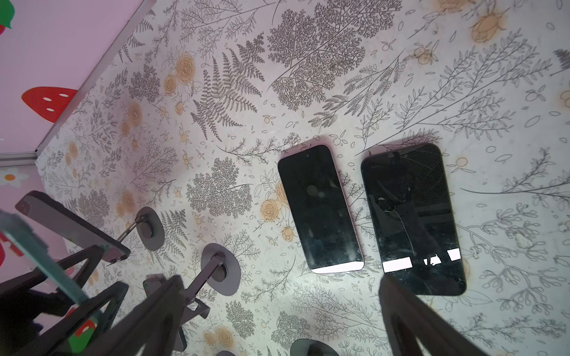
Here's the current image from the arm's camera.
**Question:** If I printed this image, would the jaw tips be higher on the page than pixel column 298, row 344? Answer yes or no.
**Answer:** Yes.

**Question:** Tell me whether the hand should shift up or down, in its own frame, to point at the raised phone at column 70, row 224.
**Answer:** Down.

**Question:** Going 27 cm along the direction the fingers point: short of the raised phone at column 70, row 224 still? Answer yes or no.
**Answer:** No.

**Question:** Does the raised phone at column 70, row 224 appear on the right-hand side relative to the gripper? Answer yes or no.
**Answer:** No.

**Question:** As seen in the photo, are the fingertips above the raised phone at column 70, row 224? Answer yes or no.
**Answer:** No.

